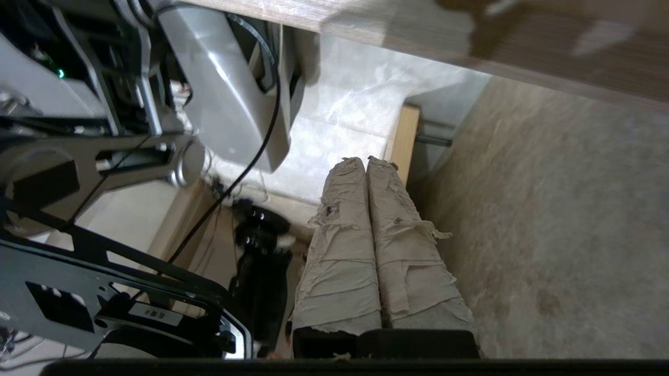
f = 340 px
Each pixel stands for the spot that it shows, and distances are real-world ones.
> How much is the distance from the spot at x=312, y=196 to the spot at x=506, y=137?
Just about 922 mm.
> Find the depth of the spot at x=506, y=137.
Estimated at 523 mm.
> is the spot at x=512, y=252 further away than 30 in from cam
no
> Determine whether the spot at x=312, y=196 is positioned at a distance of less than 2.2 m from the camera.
yes
